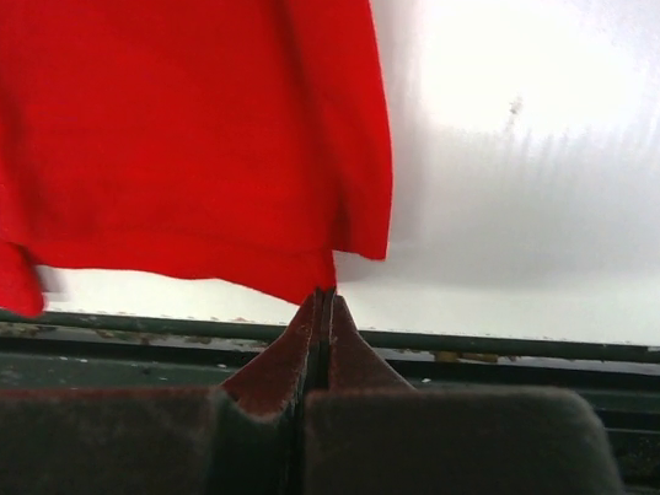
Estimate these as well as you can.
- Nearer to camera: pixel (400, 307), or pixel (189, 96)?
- pixel (189, 96)
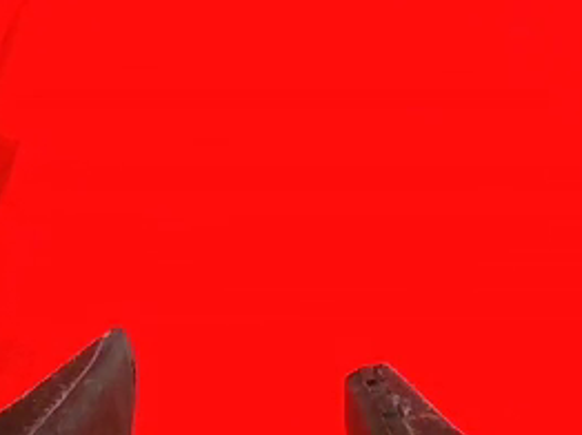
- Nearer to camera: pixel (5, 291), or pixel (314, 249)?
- pixel (5, 291)
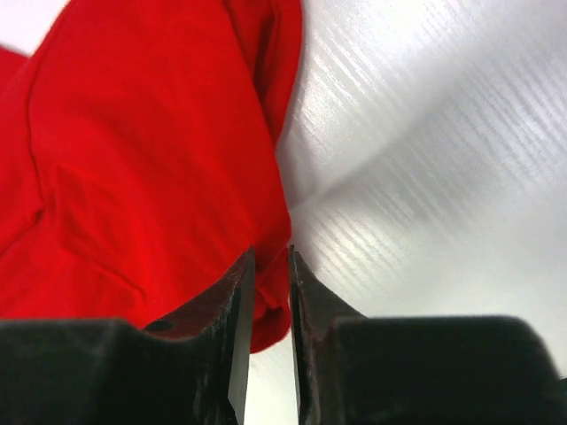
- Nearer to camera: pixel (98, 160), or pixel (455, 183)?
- pixel (455, 183)
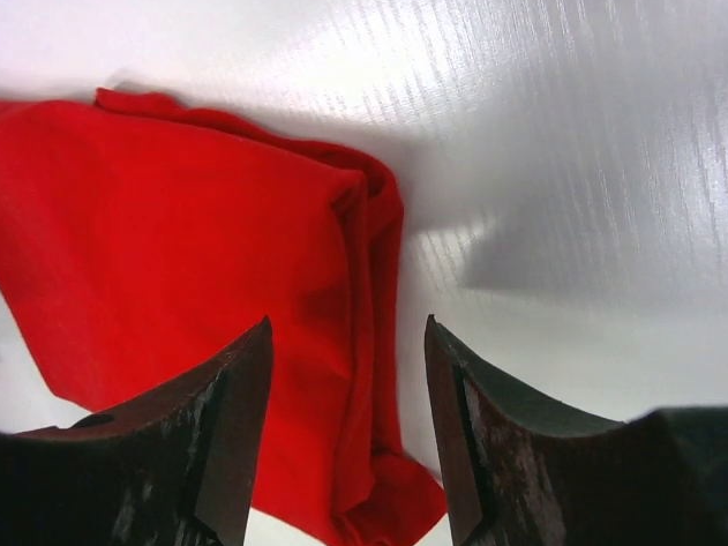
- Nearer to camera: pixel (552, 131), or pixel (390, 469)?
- pixel (552, 131)
